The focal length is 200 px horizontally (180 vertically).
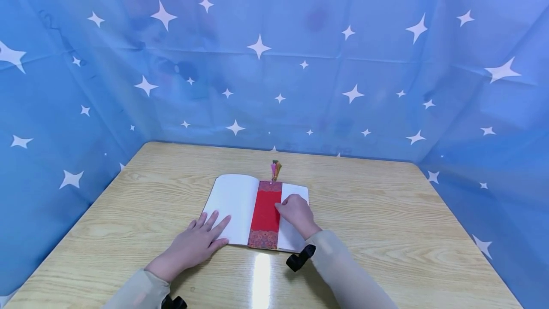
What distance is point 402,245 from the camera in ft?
1.635

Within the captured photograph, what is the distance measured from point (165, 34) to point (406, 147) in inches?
32.89

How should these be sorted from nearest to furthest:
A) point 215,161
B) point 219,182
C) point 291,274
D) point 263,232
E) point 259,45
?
point 291,274, point 263,232, point 259,45, point 219,182, point 215,161

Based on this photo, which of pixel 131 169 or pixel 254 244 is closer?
pixel 254 244

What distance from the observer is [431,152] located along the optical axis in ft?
2.200

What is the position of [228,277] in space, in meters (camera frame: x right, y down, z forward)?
(-0.082, 0.281, 0.416)

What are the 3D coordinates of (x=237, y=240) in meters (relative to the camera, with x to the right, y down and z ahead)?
(-0.073, 0.221, 0.468)

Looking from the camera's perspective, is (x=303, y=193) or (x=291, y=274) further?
(x=303, y=193)

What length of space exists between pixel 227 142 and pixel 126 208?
363 millimetres

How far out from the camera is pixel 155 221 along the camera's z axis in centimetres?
49.7

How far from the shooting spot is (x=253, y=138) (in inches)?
28.23

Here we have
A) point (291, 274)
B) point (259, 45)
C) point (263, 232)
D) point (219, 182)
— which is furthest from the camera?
point (219, 182)

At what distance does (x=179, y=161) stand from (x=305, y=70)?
49.9 cm

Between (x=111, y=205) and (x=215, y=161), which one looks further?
(x=215, y=161)

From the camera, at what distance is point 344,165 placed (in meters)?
0.704

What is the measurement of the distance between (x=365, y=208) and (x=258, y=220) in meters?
0.314

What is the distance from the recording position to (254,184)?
597mm

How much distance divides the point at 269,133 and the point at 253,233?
1.199 feet

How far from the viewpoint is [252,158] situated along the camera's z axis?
70.7 cm

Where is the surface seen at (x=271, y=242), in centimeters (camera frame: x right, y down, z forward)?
(0.6, 22.2, 46.1)

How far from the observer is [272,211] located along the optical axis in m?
0.523

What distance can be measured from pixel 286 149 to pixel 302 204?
13.16 inches

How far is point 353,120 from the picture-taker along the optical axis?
2.156 ft
